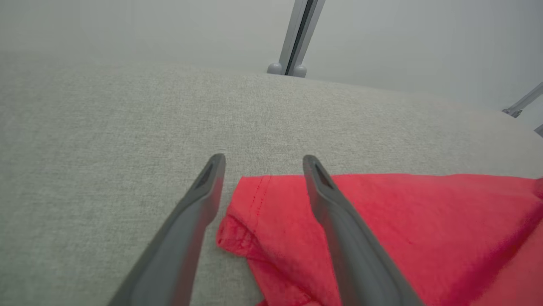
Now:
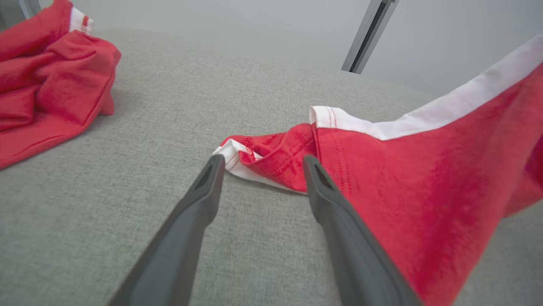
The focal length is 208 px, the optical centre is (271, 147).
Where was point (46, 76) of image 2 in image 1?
out of view
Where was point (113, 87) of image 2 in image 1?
out of view
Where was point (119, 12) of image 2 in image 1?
out of view
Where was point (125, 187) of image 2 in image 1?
out of view
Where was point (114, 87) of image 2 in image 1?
out of view
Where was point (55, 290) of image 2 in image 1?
out of view
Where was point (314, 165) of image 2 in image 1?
on the gripper
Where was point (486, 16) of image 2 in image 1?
out of view
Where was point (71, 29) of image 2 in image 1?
out of view
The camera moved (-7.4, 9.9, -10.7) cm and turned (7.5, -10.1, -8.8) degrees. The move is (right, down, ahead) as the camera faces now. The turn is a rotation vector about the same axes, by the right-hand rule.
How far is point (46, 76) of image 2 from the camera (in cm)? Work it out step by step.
Same point in image 1: out of view, so can't triangulate
Depth by eye ≈ 15.3 cm
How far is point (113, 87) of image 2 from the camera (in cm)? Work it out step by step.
Same point in image 1: out of view, so can't triangulate
Depth by eye ≈ 21.0 cm
